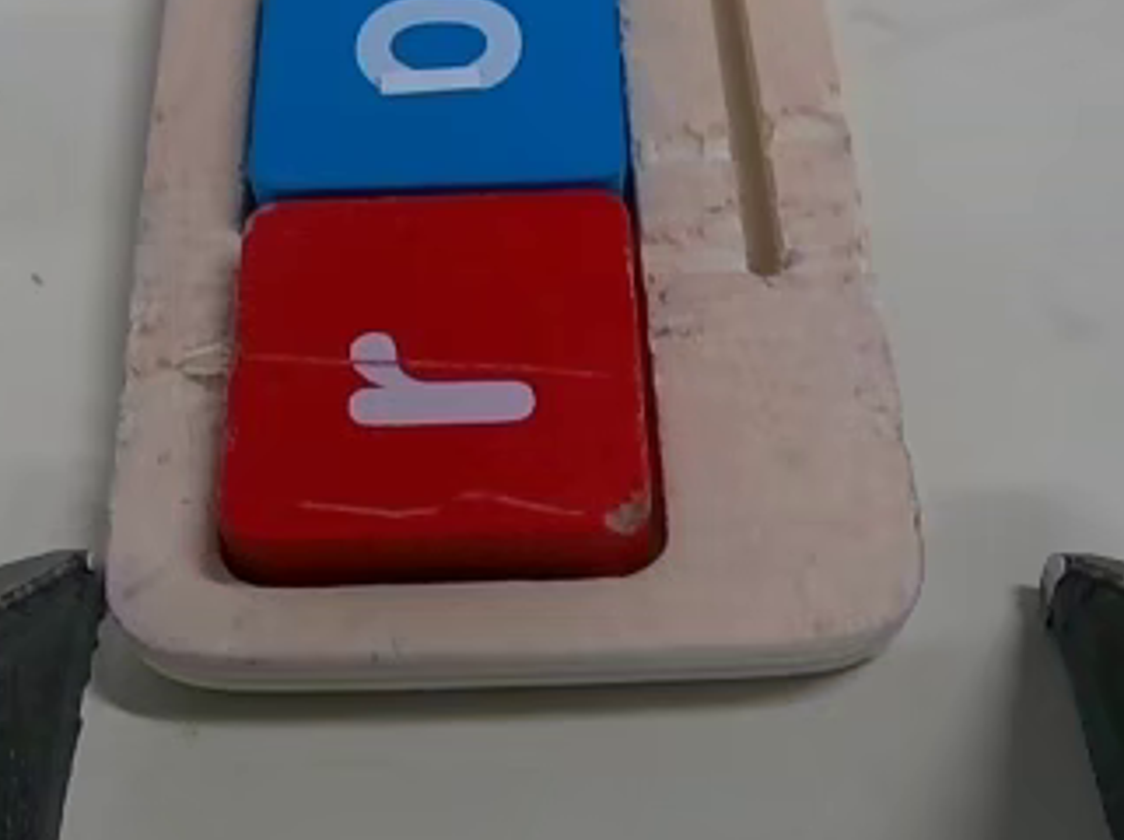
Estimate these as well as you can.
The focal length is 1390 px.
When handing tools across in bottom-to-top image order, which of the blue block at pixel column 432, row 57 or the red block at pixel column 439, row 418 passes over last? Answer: the blue block
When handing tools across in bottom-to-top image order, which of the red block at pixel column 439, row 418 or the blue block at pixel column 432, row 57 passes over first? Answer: the red block
